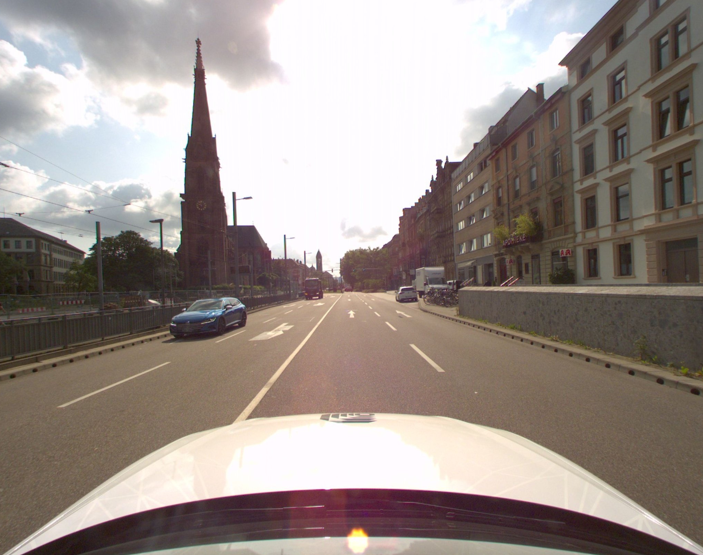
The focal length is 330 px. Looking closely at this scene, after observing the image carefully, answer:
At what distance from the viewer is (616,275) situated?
2119 centimetres

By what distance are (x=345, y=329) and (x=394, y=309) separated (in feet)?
39.7

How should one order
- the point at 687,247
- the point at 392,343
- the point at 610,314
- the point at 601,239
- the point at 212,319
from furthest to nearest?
the point at 601,239
the point at 687,247
the point at 212,319
the point at 392,343
the point at 610,314

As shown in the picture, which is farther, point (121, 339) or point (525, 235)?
point (525, 235)

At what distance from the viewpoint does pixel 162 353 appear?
9.30 meters

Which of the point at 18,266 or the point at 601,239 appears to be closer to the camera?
the point at 601,239

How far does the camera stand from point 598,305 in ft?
23.7

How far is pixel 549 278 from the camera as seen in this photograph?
998 inches

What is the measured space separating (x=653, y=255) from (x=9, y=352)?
26880mm

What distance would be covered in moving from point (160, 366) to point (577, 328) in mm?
9715

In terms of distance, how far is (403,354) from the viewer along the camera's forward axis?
7.74 m

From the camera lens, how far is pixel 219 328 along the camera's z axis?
1346cm

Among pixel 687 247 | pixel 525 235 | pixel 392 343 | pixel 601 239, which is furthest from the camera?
pixel 525 235

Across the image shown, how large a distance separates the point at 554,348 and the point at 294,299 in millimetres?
43300

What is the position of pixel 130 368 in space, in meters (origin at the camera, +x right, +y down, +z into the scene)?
(-5.11, 2.08, 7.48)

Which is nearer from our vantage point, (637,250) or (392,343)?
(392,343)

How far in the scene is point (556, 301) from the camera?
28.3 ft

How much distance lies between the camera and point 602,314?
711cm

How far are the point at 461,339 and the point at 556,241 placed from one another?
21.2m

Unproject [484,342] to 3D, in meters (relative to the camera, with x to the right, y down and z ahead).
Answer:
(3.68, 1.79, 9.40)

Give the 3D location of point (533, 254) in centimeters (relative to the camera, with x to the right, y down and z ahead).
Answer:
(1594, -196, 2991)

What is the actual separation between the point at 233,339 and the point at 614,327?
1040cm

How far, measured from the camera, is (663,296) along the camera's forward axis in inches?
228
